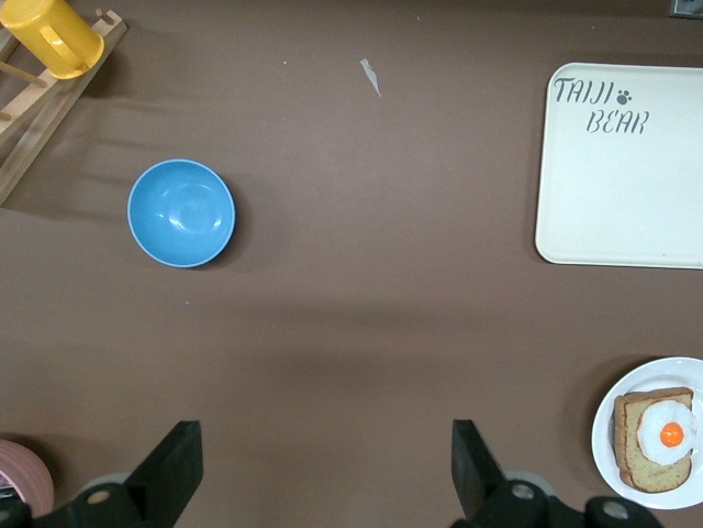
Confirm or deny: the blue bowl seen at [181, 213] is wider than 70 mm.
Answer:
yes
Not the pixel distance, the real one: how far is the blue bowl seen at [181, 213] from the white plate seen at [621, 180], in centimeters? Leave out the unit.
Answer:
59.4
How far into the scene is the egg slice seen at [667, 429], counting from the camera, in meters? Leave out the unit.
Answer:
0.571
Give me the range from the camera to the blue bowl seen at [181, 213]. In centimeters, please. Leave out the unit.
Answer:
56.8
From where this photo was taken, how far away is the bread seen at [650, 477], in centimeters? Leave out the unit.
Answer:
57.8
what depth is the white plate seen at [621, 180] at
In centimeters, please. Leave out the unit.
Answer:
57.2
